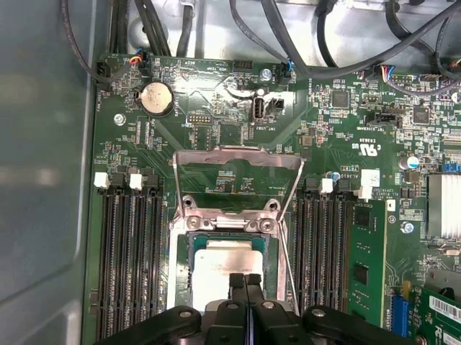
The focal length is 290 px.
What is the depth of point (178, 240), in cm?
18.2
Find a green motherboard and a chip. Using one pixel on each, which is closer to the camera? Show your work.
Green motherboard: at (364, 248), depth ≈ 17.0 cm
Chip: at (340, 100), depth ≈ 19.4 cm
Depths: 17.0 < 19.4
Closer to the camera: green motherboard
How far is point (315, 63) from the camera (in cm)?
20.7
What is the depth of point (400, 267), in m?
0.191
